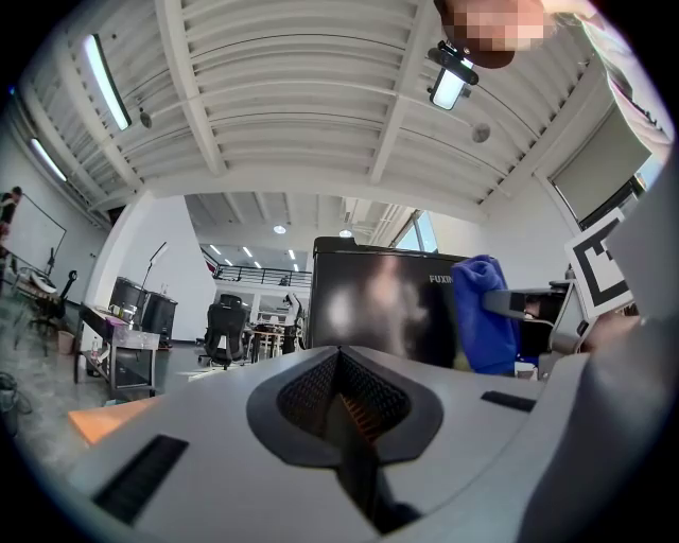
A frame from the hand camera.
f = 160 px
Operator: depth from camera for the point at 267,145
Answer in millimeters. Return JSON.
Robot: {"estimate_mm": 1480}
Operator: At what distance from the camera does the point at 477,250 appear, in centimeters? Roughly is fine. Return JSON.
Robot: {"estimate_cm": 215}
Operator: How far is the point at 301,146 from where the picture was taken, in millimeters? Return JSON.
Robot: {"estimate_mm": 1529}
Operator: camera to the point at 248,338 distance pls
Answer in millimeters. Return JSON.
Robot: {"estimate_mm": 2504}
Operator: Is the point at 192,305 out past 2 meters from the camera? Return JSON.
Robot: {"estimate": true}
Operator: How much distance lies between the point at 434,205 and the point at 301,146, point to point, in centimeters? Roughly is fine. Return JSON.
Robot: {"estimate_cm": 182}
